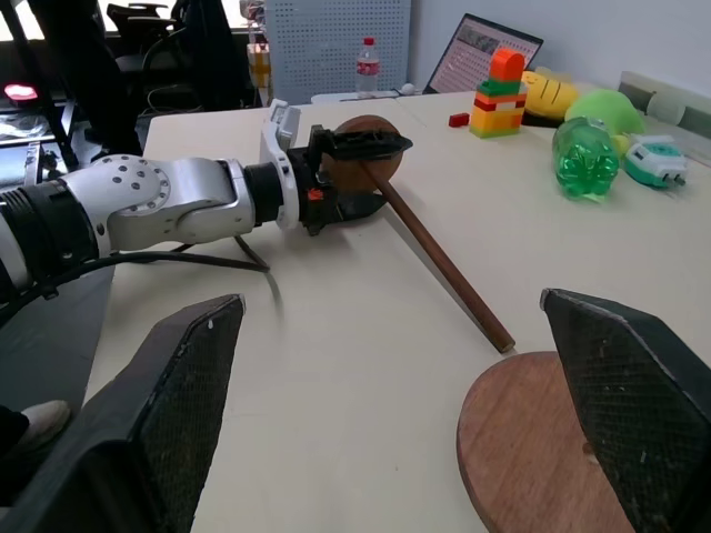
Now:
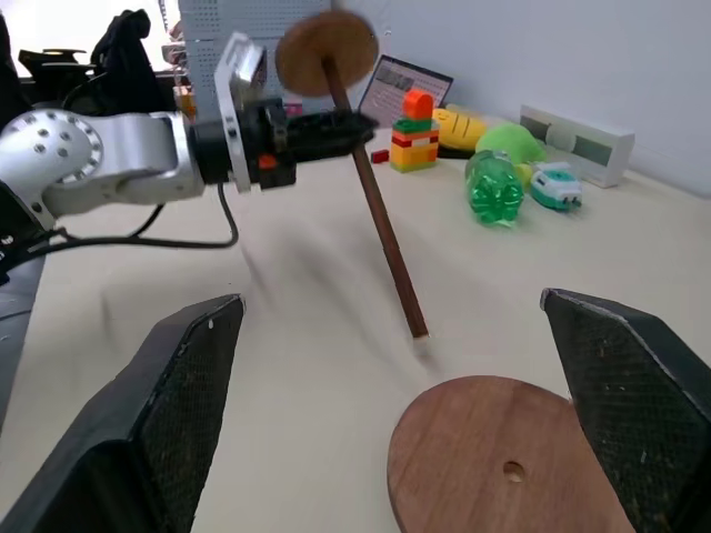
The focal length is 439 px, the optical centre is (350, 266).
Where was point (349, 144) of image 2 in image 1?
moved
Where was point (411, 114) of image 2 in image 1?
[498, 75]
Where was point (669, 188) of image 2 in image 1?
out of view
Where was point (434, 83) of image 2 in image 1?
[522, 45]
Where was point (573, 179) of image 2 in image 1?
[678, 154]
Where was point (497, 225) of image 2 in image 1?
[583, 200]
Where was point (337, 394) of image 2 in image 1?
[408, 355]
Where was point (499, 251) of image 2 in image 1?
[585, 226]
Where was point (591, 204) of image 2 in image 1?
[696, 183]
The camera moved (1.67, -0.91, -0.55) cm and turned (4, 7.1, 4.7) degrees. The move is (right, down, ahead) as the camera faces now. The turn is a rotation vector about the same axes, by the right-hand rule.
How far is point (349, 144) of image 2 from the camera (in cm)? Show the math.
Same point in image 1: it moved, so can't triangulate
Depth by eye ≈ 32.7 cm
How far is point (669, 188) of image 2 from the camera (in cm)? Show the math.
Same point in image 1: out of view, so can't triangulate
Depth by eye ≈ 61.3 cm
